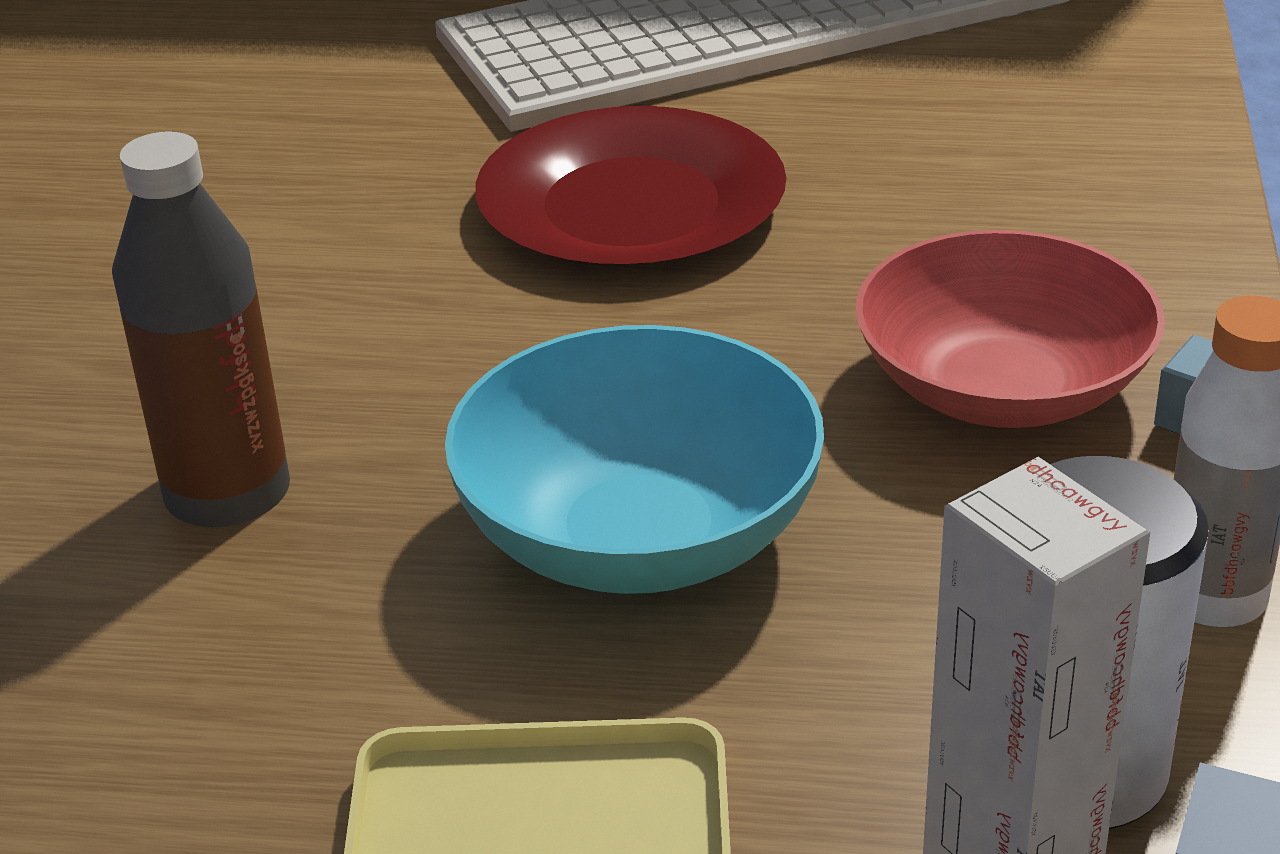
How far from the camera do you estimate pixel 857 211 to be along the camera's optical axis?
107.7 centimetres

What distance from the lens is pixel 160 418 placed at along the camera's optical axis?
862mm

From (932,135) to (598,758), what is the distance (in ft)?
1.622

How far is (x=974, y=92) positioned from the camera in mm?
1174

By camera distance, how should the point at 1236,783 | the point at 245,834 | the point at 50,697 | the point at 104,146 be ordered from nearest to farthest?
the point at 1236,783
the point at 245,834
the point at 50,697
the point at 104,146

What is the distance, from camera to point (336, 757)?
0.779 m

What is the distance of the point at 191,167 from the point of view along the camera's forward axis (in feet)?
2.655

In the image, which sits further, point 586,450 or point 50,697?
point 586,450

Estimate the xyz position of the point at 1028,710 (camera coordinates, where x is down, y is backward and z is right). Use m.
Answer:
(0.081, -0.594, 0.110)

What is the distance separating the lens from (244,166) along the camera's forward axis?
113.9 cm

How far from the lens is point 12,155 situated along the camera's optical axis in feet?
3.804

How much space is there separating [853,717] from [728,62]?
512 mm

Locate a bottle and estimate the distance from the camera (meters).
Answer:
[196,341], 0.834 meters

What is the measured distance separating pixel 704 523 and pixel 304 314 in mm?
258

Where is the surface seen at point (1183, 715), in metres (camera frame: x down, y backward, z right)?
(0.108, -0.779, 0.203)

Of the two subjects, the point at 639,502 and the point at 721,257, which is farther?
the point at 721,257

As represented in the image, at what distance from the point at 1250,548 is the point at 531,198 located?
44.2 cm

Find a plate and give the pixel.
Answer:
(630,184)

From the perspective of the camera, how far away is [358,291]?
103.5cm
